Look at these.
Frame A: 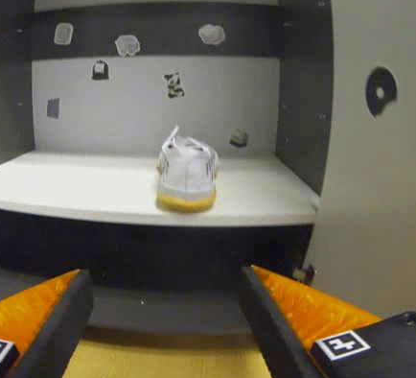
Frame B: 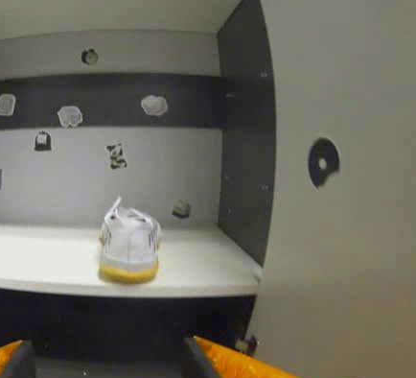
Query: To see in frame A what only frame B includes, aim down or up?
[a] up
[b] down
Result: a
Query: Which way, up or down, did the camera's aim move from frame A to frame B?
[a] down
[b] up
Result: b
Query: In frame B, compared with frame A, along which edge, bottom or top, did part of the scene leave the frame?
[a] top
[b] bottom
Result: b
